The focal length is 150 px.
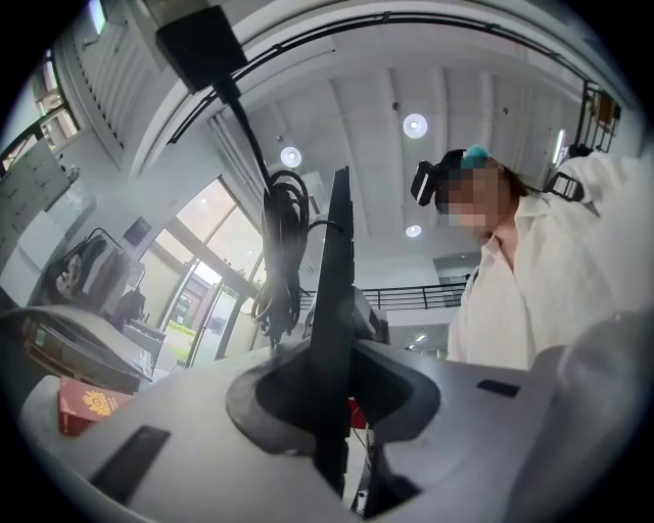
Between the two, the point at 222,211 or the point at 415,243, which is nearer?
the point at 222,211

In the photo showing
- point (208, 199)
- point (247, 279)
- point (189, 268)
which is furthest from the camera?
point (247, 279)

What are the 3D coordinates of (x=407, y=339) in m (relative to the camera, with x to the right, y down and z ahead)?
(2.746, 2.688, 4.771)

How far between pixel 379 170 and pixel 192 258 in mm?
5557

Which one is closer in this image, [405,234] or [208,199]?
[208,199]

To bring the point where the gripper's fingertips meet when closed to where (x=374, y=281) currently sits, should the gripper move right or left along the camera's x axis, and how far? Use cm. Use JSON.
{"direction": "right", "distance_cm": 167.0}

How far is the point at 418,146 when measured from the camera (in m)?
3.56

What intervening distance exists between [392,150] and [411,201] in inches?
74.62

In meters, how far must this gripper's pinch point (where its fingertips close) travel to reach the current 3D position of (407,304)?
5.29

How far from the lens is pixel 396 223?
5.55m

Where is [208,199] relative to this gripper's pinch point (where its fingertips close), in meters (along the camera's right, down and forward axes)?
(-2.970, -1.631, 2.977)

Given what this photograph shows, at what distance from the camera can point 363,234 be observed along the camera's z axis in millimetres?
6047

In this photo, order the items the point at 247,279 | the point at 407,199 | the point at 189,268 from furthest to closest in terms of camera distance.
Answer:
the point at 407,199 → the point at 247,279 → the point at 189,268

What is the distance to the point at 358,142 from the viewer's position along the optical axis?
3.72 m

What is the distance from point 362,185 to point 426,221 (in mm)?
2940

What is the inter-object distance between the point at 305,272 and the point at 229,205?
394.8 centimetres

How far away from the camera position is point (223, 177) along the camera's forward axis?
3.37 metres

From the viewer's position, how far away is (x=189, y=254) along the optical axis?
8.670 feet

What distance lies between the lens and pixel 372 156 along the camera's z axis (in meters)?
3.98

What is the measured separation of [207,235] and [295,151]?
290.8cm

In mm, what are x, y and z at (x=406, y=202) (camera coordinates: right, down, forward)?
(2731, -2155, 4934)

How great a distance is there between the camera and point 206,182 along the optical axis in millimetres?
2782

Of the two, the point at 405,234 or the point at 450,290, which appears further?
the point at 405,234

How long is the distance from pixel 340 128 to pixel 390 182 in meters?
2.27

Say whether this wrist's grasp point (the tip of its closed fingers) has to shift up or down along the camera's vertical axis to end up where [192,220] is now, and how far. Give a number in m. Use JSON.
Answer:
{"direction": "up", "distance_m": 1.011}

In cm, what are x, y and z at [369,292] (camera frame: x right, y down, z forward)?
(141.5, 103.0, 526.5)

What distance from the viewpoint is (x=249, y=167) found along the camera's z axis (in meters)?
3.40
